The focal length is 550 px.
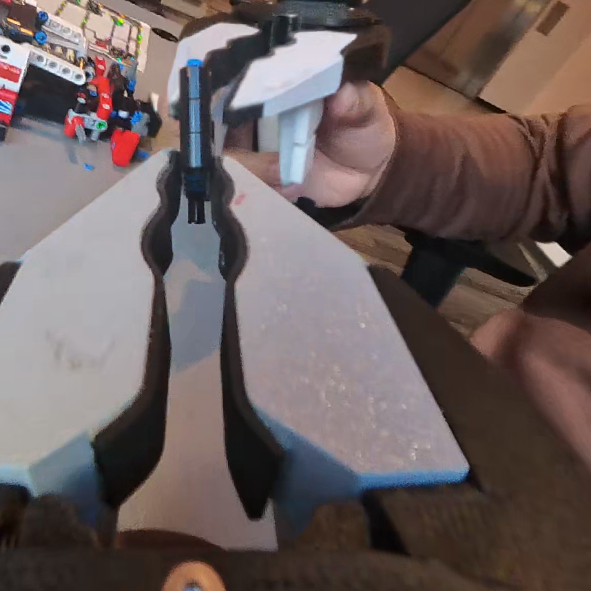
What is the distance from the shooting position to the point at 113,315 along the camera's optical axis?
0.271 feet

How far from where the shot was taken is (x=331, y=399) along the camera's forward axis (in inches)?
3.04

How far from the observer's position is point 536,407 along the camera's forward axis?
29.7 cm

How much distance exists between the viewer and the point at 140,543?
0.175m

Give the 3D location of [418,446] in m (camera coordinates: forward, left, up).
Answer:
(0.074, -0.014, -0.017)

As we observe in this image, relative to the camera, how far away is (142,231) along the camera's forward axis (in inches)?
3.87

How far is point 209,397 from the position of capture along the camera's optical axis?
23.3 centimetres

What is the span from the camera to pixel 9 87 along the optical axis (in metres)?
0.268

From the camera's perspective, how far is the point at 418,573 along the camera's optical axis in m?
0.059

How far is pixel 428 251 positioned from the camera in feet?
1.708

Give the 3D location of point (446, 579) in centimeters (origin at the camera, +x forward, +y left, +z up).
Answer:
(5.9, -1.3, -2.5)
